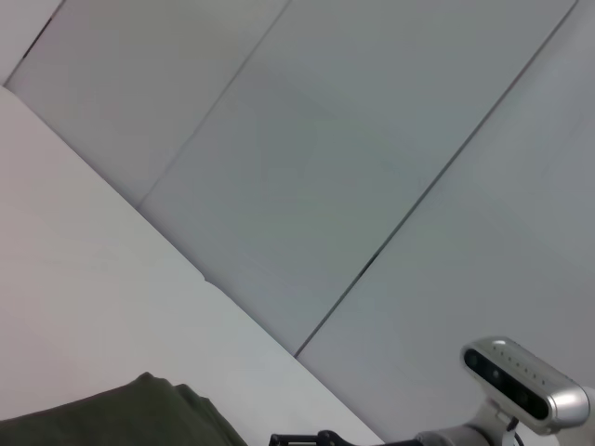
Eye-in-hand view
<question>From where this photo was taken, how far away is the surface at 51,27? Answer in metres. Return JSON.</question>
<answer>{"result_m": 1.060}</answer>
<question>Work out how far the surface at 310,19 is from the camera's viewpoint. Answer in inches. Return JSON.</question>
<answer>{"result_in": 35.9}</answer>
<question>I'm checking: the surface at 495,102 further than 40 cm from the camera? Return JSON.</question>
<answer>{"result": true}</answer>
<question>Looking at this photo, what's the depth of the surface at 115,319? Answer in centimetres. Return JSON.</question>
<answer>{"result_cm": 55.9}</answer>
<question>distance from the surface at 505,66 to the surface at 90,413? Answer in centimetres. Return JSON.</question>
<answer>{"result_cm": 70.6}</answer>
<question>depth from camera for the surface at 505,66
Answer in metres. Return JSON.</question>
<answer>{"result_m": 0.812}</answer>
